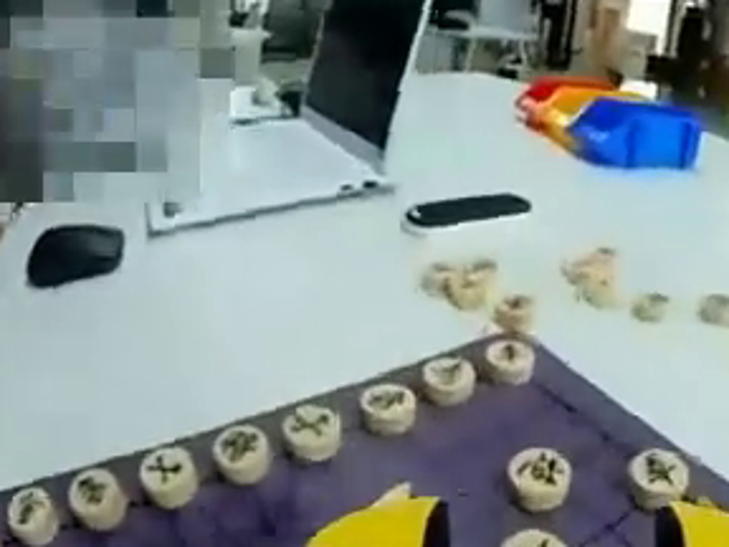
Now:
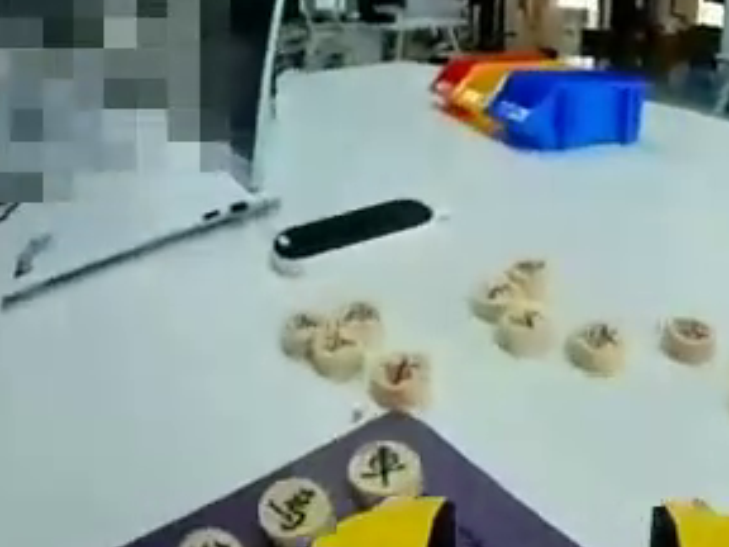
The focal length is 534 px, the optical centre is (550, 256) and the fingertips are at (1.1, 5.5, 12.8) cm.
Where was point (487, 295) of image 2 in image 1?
[573, 266]
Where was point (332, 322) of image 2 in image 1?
[462, 270]
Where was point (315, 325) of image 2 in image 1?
[449, 270]
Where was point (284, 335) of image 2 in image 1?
[424, 275]
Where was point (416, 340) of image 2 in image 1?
[523, 288]
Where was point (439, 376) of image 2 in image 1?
[540, 312]
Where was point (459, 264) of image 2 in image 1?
[552, 244]
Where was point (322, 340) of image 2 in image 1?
[456, 280]
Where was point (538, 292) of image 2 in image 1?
[611, 269]
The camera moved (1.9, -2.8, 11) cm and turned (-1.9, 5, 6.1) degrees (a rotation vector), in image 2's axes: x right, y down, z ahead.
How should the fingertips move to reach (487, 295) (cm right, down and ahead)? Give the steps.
Match in image 1: (573, 266)
Lens distortion: small
Without the rotation = (573, 266) rotated by (1.9, -5, -6.1) degrees = (526, 248)
Shift in y = 248 - 295 = -47 px
Pixels from centre = 248 - 256 = -8 px
Depth = (focal length * move down - pixels from centre * move ahead) / shift = (534 * (-2.8) - (-8) * 11) / (-47) = (-1495.2 - (-88)) / (-47) = -1407.2 / (-47) = 29.9 cm
Right of the camera = (x - centre x) * depth / focal length = (487 - 550) * 29.9 / 534 = -3.5 cm
Down from the camera = (y - centre y) * depth / focal length = (295 - 256) * 29.9 / 534 = 2.2 cm
Offset = (right, down, depth) - fingertips = (-3.5, 2.2, 29.9) - (1.1, 5.5, 12.8) = (-4.6, -3.3, 17.1) cm
Between the fingers? no
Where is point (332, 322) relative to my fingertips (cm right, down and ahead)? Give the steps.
Match in image 1: (462, 270)
Lens distortion: too large to triangulate
Depth by eye ~ 25.5 cm
Right of the camera ~ -11.1 cm
Down from the camera ~ 3.4 cm
Offset = (right, down, depth) - fingertips = (-11.1, 3.4, 25.5) - (1.1, 5.5, 12.8) = (-12.2, -2.1, 12.7) cm
Between the fingers? no
